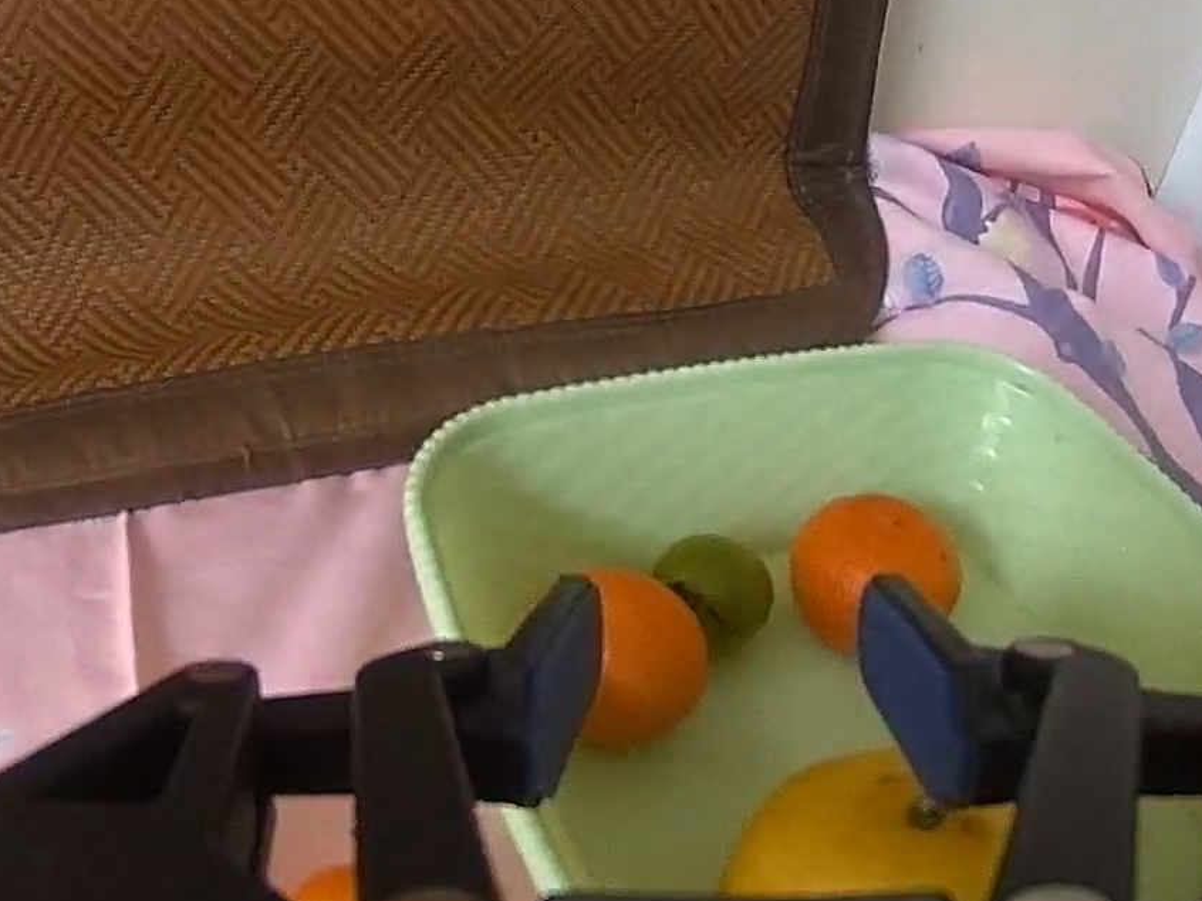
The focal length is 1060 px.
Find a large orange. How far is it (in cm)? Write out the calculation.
Pixel: (857, 540)
Edges: (795, 595), (945, 534)
Span in pixels = √((945 − 795)² + (595 − 534)²) = 162 px
Actual span ≈ 3.8 cm
Depth = focal length × actual span / span in pixels = 1060 × 3.8 / 162 = 24.9 cm
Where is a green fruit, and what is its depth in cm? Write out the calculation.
Pixel: (722, 579)
Edges: (684, 538), (758, 628)
Span in pixels = √((758 − 684)² + (628 − 538)²) = 117 px
Actual span ≈ 2.6 cm
Depth = focal length × actual span / span in pixels = 1060 × 2.6 / 117 = 23.6 cm
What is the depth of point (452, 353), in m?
0.30
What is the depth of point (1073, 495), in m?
0.27
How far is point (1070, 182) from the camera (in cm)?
45.7
